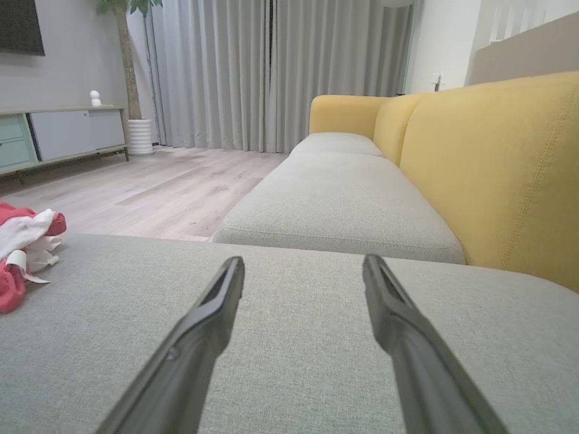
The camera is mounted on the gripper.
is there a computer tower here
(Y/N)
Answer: N.
Does the photo show a yellow upholstered backrest? (Y/N)
Answer: Y.
